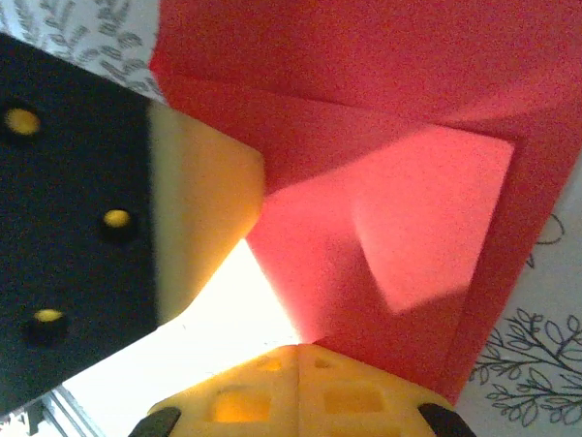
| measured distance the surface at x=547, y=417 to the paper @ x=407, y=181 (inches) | 2 |
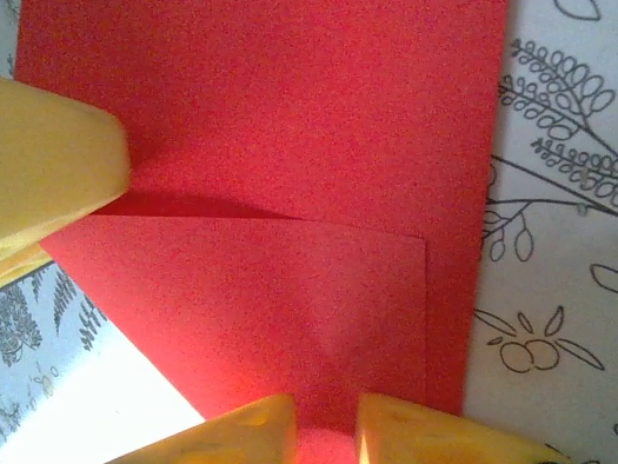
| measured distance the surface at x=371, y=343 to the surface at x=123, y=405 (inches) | 4 |
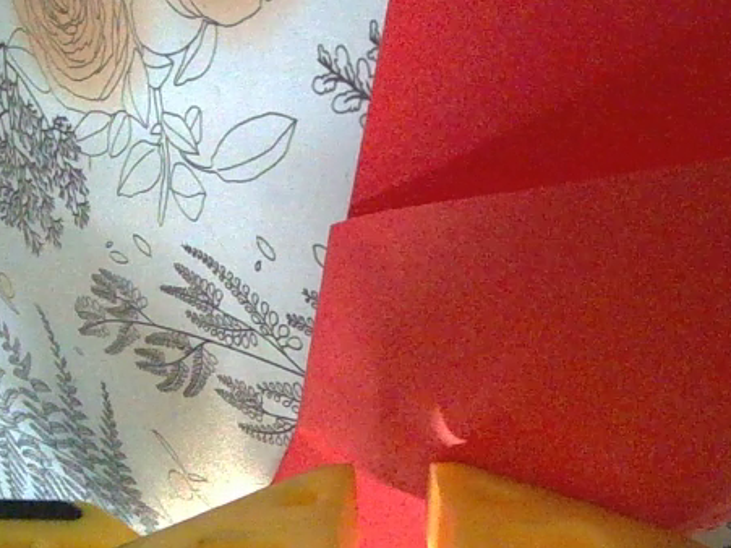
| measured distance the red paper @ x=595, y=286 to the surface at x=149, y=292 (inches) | 4 |
